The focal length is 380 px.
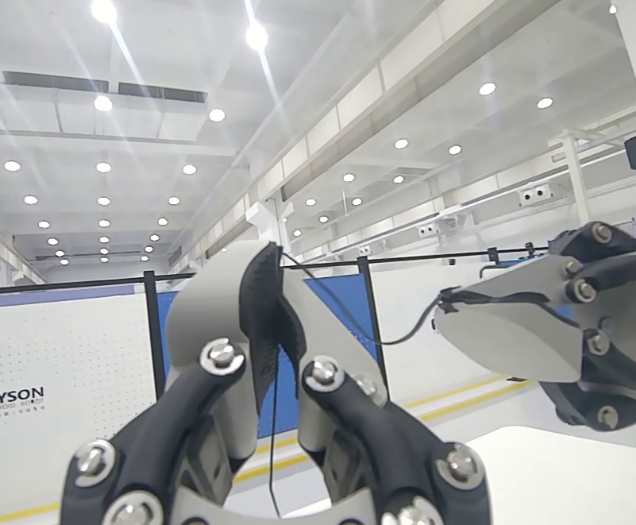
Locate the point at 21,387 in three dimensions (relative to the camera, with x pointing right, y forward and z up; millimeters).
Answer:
(-1401, 1593, -593)

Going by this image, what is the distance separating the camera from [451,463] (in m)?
0.07

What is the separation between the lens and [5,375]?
157.3 centimetres

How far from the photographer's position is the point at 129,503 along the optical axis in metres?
0.06

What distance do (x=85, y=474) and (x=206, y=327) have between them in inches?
1.59

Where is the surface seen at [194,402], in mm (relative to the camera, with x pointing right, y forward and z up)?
(-26, 79, -30)

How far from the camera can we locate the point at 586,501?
0.45 m

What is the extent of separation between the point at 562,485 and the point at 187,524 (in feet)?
1.95

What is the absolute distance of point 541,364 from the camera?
0.474 feet

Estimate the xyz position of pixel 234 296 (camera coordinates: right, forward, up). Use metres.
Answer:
(-0.021, 0.096, -0.009)

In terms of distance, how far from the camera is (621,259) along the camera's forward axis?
154 mm

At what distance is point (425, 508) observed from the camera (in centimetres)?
6.3

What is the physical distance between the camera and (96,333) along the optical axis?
1.81m

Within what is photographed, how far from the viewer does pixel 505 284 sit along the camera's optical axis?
14.8cm
